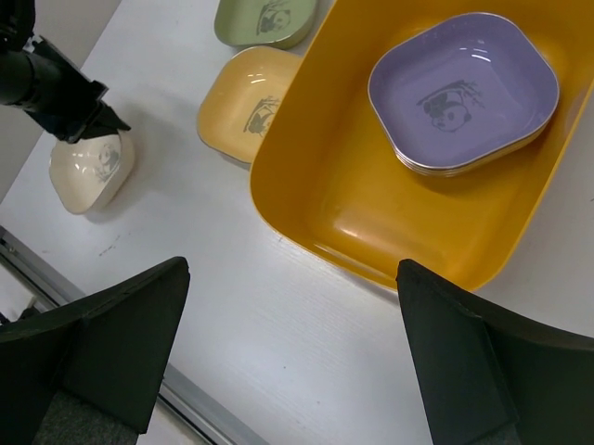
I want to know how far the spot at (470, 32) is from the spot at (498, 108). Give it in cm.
roughly 7.9 cm
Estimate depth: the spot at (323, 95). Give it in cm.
Its depth is about 35.6 cm.
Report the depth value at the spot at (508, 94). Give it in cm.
32.9 cm from the camera.
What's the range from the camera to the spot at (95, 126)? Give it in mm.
Looks like 420 mm.
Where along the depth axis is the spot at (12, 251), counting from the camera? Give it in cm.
55.6 cm.
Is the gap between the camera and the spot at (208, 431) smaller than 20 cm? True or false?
False.
